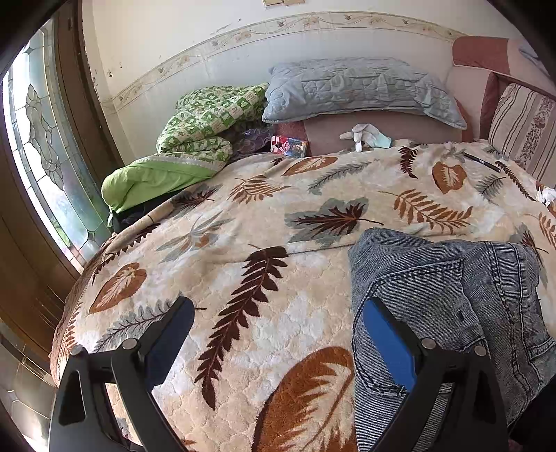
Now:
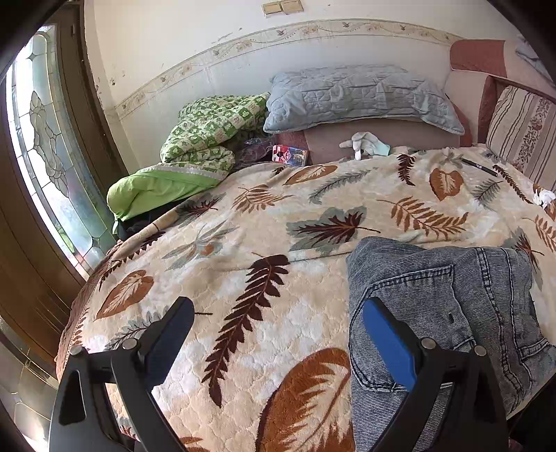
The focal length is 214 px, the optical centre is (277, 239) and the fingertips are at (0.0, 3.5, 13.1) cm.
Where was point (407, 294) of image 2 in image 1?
[415, 289]
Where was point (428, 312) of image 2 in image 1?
[436, 309]
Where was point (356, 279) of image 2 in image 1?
[359, 272]
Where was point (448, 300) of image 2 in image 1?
[457, 296]
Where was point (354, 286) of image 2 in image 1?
[357, 280]
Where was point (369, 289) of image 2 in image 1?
[375, 283]
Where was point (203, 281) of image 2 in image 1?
[197, 274]
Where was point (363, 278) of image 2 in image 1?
[368, 271]
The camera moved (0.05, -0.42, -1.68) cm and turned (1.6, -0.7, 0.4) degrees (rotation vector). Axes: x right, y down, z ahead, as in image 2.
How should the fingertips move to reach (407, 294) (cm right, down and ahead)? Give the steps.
Match in image 1: (415, 289)
Lens distortion: too large to triangulate
Depth by eye ≈ 16.7 cm
Right of the camera ≈ 12.0 cm
Down from the camera ≈ 5.1 cm
From the fingertips = (right, down, depth) − fingertips = (12.0, 5.1, 16.7) − (0.0, 3.5, 13.1) = (12.0, 1.6, 3.6) cm
Is that point where the fingertips would close? no
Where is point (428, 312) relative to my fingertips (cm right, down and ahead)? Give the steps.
Match in image 1: (436, 309)
Lens distortion: too large to triangulate
Depth by eye ≈ 15.4 cm
Right of the camera ≈ 14.1 cm
Down from the camera ≈ 6.8 cm
From the fingertips = (right, down, depth) − fingertips = (14.1, 6.8, 15.4) − (0.0, 3.5, 13.1) = (14.1, 3.3, 2.3) cm
Is that point where the fingertips would close? no
